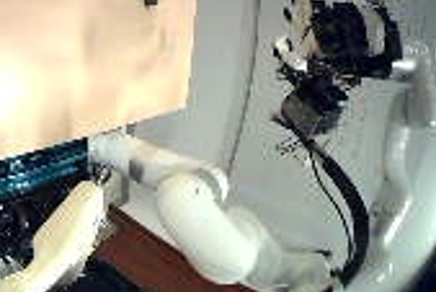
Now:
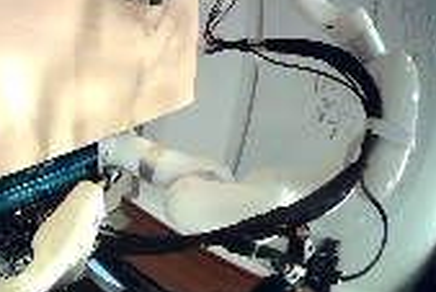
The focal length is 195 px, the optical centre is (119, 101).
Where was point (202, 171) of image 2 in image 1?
[195, 172]
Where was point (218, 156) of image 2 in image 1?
[212, 164]
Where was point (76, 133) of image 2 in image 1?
[67, 129]
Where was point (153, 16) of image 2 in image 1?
[150, 17]
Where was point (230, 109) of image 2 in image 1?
[226, 117]
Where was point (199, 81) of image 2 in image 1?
[195, 88]
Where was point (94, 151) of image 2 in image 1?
[83, 147]
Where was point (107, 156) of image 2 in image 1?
[96, 154]
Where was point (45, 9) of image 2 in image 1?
[41, 2]
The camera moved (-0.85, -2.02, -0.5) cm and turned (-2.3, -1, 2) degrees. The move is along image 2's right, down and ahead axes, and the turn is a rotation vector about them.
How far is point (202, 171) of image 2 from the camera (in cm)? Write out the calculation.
Match in image 1: (195, 172)
Lens distortion: too large to triangulate
Estimated depth ≈ 35.6 cm
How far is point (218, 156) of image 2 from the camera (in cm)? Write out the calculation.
Match in image 1: (212, 164)
Lens distortion: too large to triangulate
Estimated depth ≈ 117.4 cm
